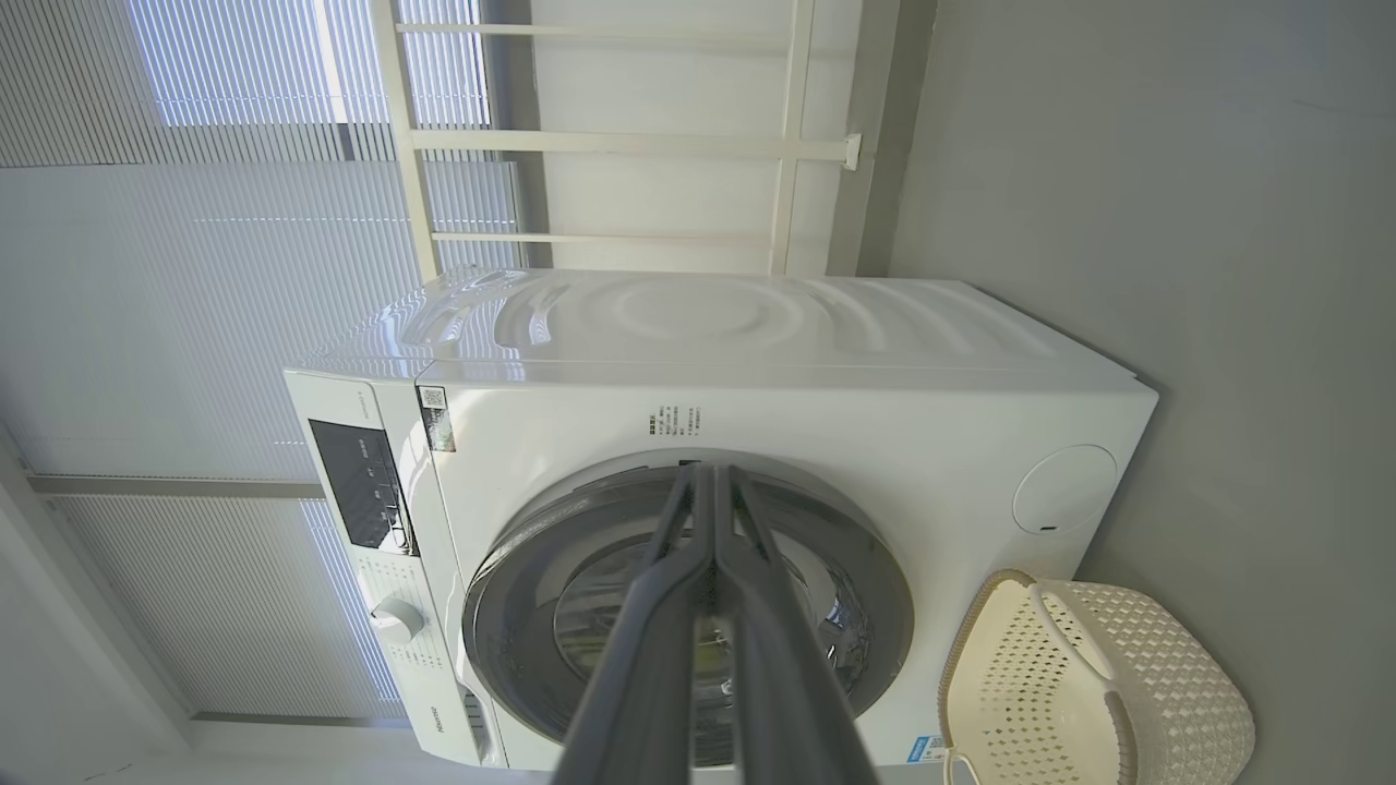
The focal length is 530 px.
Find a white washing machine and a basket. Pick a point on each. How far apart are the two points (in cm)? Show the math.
White washing machine: at (928, 426), depth ≈ 46.1 cm
Basket: at (1131, 715), depth ≈ 36.0 cm
Gap in the image plane ≈ 22.4 cm
Depth gap = 46.1 - 36.0 = 10.1 cm
Distance = sqrt(gap in the image plane^2 + depth gap^2) = sqrt(22.4^2 + 10.1^2) = 24.6 cm
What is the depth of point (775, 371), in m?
0.47
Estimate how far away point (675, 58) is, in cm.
100.2
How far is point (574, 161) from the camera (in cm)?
105.1
